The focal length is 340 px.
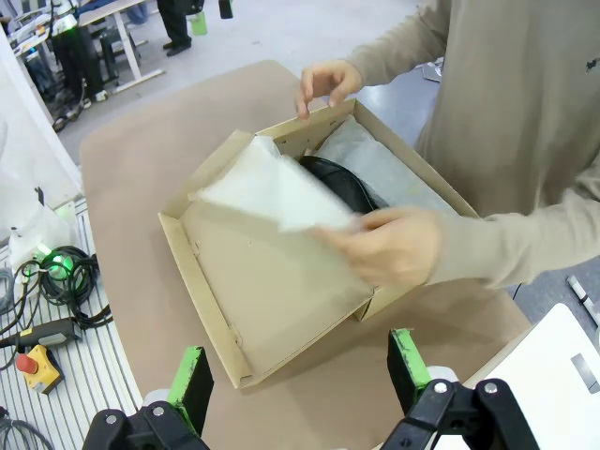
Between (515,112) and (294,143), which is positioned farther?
(294,143)

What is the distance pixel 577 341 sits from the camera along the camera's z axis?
0.929 feet

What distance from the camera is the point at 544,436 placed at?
249mm

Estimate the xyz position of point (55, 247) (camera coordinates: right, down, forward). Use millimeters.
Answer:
(-536, 25, 637)

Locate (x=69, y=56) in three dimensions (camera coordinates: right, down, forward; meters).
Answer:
(-1.622, -1.289, 1.839)

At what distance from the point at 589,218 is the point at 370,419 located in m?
0.37

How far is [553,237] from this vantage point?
0.956ft

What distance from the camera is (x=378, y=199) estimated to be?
19.65 inches

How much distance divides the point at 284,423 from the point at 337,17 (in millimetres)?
3046

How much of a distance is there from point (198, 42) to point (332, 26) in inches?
46.25

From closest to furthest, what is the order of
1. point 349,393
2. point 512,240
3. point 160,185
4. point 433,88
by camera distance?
point 512,240, point 349,393, point 160,185, point 433,88

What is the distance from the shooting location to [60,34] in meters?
1.67

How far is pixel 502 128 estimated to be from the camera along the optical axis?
0.39 m

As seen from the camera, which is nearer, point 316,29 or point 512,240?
point 512,240

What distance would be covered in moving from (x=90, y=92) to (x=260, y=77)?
2088 millimetres

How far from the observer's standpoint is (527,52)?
12.24 inches

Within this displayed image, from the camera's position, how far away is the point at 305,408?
1.400 ft

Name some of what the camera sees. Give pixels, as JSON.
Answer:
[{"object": "white tissue paper", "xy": [273, 192]}, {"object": "shoes", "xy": [337, 183]}]
